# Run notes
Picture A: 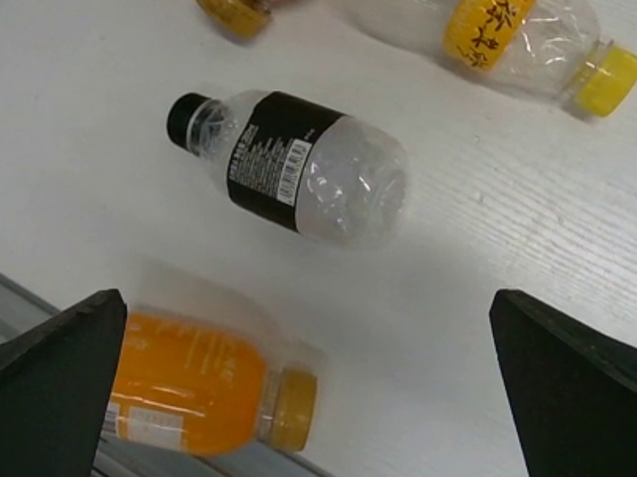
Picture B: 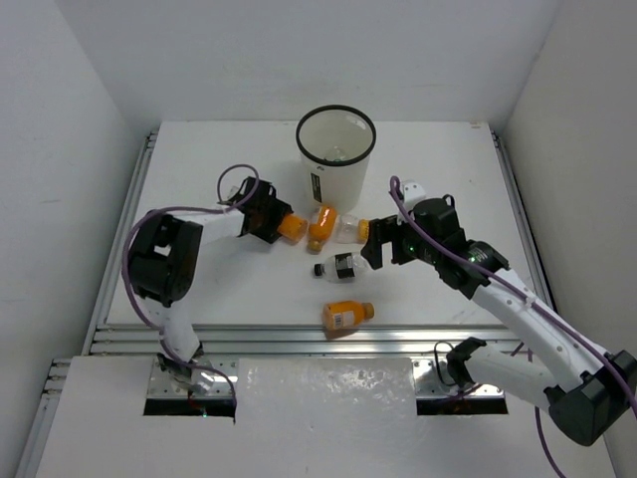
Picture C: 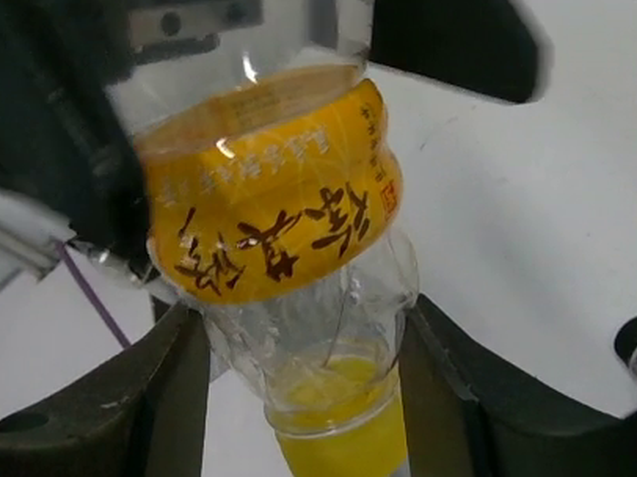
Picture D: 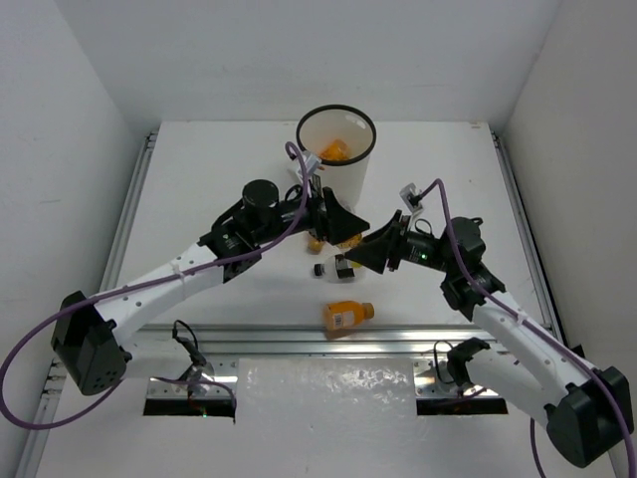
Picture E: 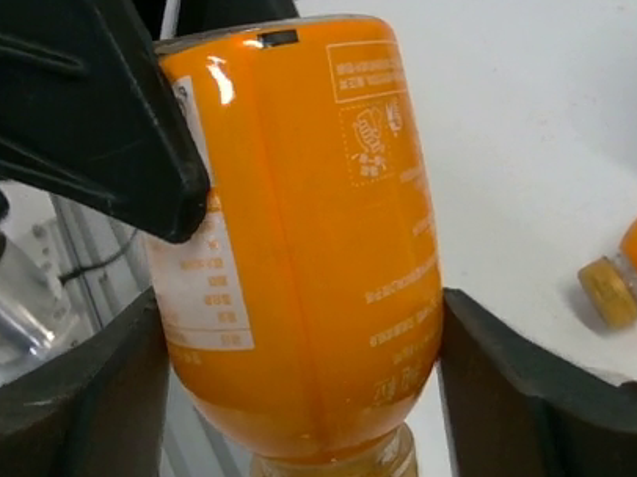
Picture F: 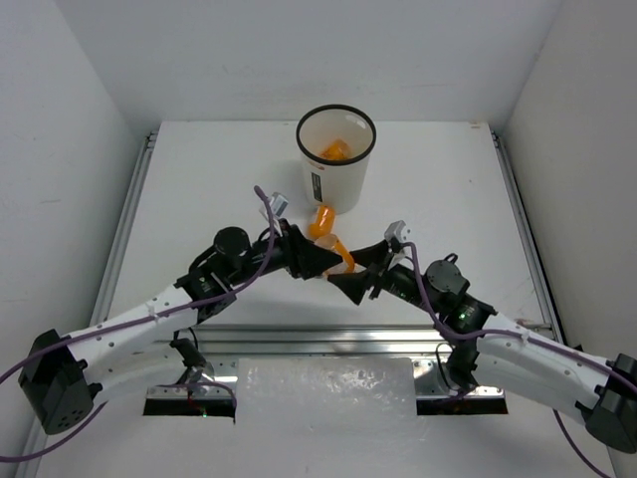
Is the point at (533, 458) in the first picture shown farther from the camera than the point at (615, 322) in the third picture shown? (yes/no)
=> No
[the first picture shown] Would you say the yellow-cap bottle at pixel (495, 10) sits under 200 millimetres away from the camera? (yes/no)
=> No
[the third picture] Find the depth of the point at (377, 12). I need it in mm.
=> 141
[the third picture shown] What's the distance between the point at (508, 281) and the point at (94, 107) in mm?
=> 384
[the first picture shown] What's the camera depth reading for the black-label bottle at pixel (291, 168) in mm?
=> 282
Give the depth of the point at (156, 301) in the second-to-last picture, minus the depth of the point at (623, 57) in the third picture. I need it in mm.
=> -332
